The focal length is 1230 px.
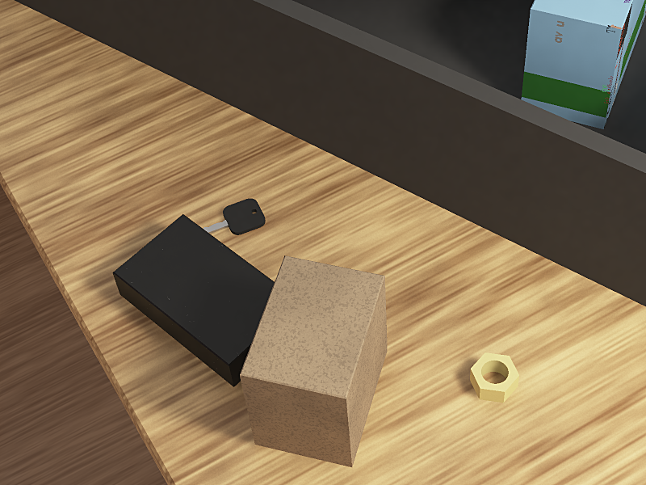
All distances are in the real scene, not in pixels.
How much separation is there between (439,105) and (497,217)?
9.4 centimetres

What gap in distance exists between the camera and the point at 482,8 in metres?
0.955

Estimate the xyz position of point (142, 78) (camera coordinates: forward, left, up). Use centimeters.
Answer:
(93.5, 13.7, 12.4)

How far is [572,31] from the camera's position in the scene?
0.813 metres

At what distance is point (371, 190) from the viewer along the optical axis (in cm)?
85.6

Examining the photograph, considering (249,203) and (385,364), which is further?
(249,203)

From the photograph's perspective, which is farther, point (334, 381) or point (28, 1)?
point (28, 1)

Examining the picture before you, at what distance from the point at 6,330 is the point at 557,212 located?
3.944 ft

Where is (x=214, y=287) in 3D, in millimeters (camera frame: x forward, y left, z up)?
(782, 69, -28)

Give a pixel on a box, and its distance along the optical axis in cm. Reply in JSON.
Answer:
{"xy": [316, 360], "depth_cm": 67.9}

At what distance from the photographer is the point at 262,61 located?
0.846 meters

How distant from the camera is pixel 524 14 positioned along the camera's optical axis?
37.33 inches

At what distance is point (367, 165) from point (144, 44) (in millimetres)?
201

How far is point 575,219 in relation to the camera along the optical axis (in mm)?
765

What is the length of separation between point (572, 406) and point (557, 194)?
130 mm

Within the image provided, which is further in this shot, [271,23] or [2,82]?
[2,82]

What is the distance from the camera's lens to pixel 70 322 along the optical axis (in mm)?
1798

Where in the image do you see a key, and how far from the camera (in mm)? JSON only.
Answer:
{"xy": [241, 217], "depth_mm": 845}

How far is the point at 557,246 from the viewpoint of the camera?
796mm
